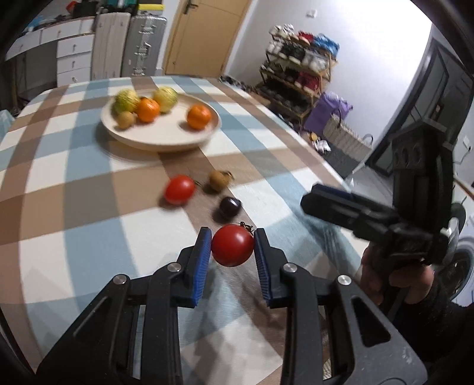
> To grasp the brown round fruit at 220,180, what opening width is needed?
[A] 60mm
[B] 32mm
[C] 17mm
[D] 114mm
B
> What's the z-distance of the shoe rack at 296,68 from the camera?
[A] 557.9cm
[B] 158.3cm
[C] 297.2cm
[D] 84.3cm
B
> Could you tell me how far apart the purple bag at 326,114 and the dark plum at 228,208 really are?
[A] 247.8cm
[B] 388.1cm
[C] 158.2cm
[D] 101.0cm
C
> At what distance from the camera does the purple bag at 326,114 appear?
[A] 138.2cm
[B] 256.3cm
A
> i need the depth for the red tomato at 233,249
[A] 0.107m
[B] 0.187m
A
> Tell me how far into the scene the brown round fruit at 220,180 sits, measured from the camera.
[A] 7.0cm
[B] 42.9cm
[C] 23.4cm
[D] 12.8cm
C
